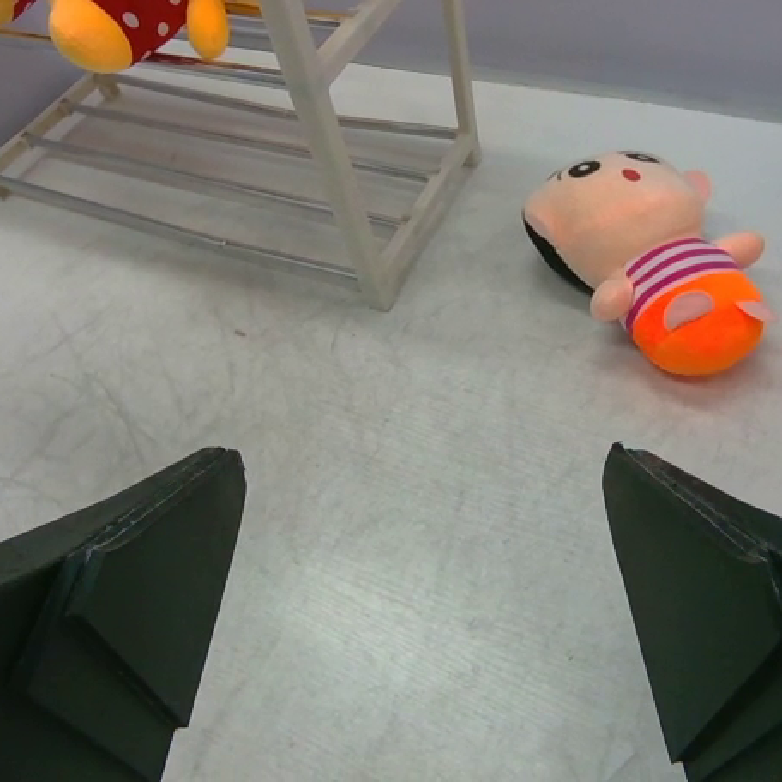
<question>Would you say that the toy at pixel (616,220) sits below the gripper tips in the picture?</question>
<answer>No</answer>
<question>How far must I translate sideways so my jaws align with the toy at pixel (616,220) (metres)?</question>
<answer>Right by 0.123 metres</answer>
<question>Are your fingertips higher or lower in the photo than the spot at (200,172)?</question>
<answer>Lower</answer>
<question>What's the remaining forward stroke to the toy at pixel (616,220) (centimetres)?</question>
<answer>25.9 centimetres</answer>
